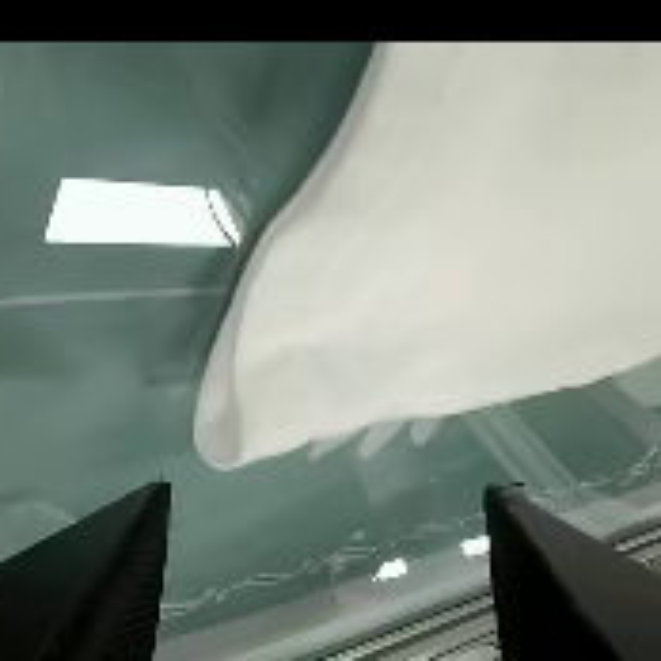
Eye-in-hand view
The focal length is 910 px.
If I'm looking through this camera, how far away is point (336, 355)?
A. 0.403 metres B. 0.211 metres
B.
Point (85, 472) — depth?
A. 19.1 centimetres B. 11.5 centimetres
A.
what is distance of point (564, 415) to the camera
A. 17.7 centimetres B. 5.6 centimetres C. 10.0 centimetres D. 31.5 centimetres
D.
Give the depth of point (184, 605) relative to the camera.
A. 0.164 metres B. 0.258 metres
B.
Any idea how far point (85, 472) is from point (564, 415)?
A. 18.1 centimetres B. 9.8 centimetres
A.
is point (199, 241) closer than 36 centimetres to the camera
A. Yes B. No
A.
